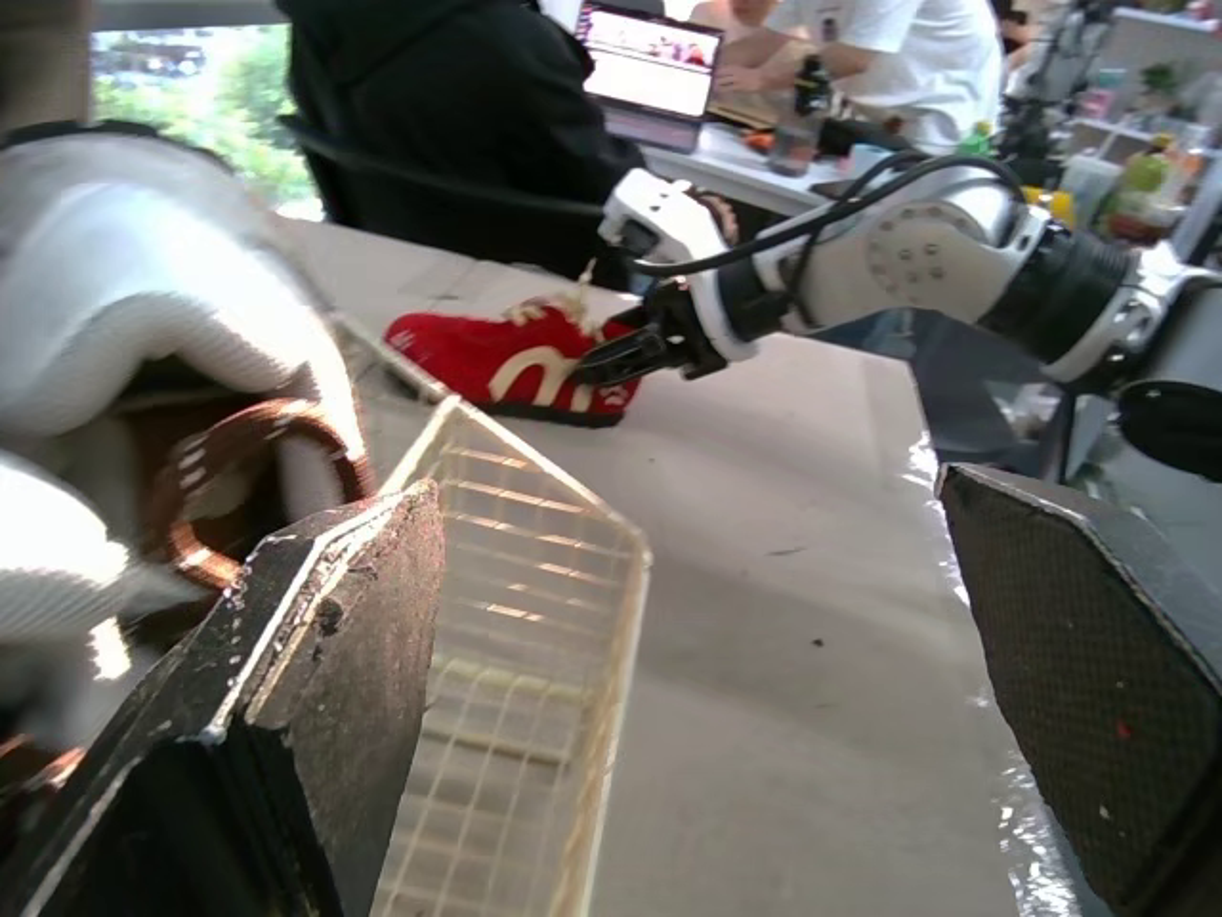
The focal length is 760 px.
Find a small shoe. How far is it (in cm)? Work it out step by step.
Pixel: (510, 363)
Opposite edges: (504, 415), (520, 304)
Size in pixels = sqrt((520 - 504)**2 + (415 - 304)**2) = 112 px
Physical size ~ 6.6 cm
Depth = focal length * physical size / size in pixels = 760 * 6.6 / 112 = 44.8 cm
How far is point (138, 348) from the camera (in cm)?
8.7
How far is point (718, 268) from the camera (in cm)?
37.9
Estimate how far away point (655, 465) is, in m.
0.447
